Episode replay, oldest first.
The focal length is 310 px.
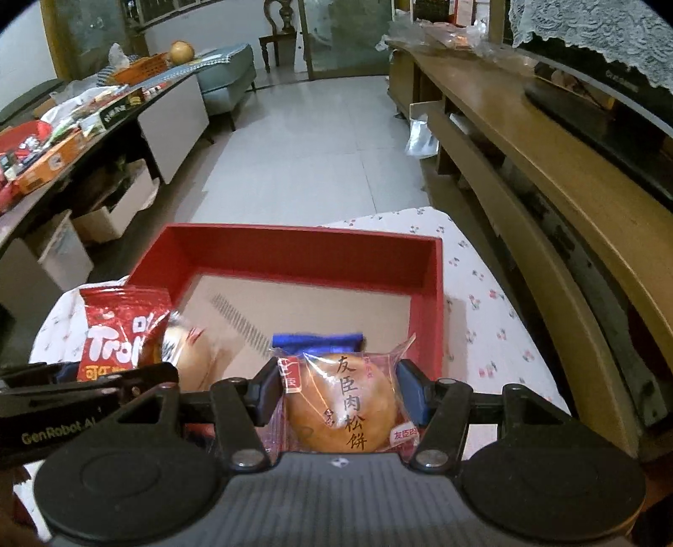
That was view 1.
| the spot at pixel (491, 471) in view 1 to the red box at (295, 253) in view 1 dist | 27.0 cm |
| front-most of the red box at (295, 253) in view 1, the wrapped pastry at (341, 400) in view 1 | the wrapped pastry |
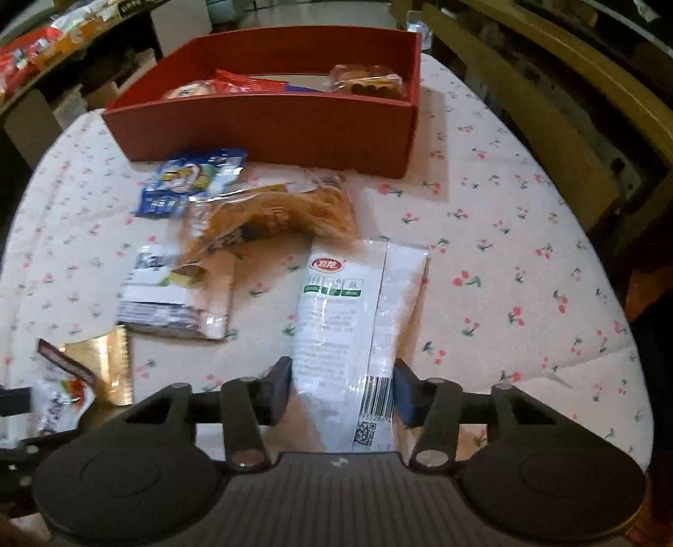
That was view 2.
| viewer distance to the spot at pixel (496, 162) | 24.4 cm |
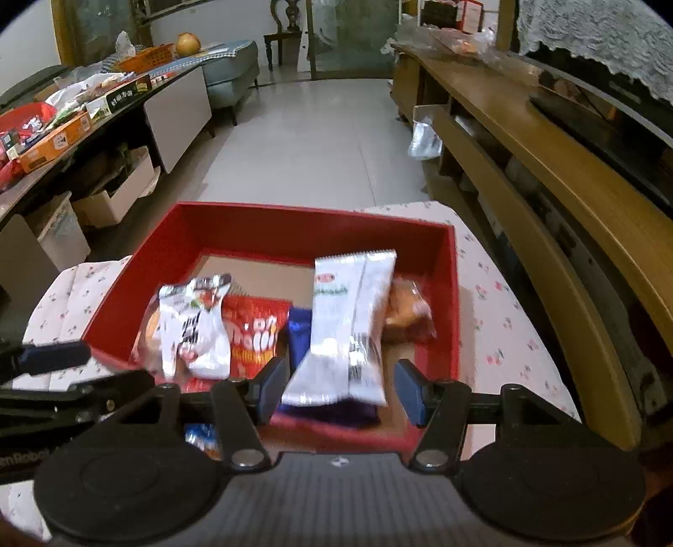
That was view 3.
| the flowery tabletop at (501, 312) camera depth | 28.5 cm |
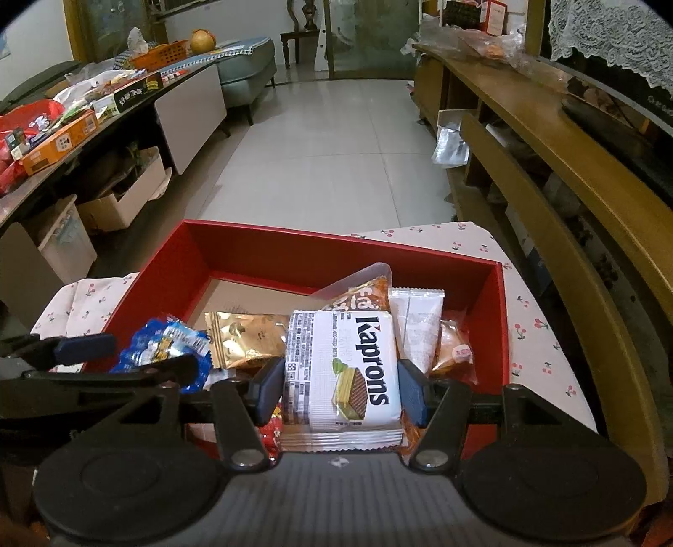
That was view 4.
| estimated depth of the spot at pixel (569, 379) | 22.1 cm |
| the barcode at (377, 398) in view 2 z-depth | 12.5 cm |
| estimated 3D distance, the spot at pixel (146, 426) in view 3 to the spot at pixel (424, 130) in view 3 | 93.2 cm |
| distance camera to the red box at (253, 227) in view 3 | 30.5 cm |
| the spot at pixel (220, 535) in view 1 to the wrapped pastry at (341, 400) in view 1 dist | 8.8 cm |
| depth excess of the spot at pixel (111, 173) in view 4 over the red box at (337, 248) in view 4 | 39.7 cm |
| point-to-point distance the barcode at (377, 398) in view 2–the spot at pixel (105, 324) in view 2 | 19.3 cm |
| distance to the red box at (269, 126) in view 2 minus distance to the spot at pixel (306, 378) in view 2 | 6.2 cm |
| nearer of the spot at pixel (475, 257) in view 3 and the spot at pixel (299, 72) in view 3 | the spot at pixel (475, 257) in view 3 |
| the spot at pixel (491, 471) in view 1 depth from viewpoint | 4.9 cm |
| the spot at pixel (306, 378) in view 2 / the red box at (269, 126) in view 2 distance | 17.6 cm |
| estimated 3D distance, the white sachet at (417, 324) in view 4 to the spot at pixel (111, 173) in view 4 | 87.2 cm |
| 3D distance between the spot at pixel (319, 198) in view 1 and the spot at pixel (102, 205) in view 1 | 64.7 cm |
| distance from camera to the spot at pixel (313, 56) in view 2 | 29.3 cm |
